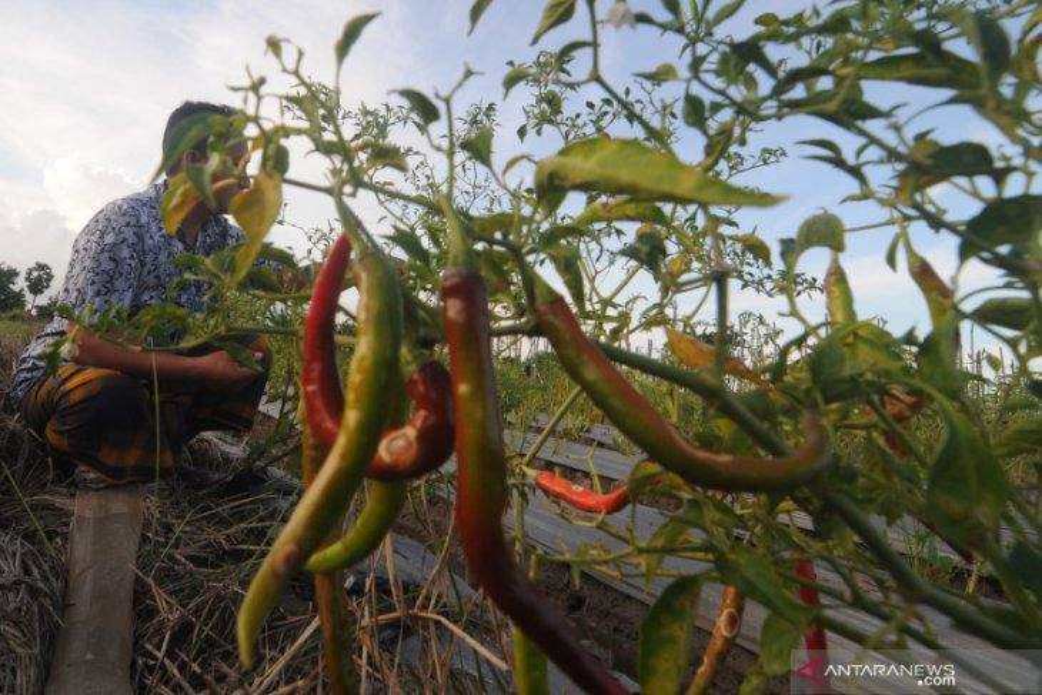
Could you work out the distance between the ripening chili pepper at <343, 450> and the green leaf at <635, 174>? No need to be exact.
11 cm.

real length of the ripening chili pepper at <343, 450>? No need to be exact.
12 cm.

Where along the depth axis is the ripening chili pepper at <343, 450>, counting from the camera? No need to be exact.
28 cm.

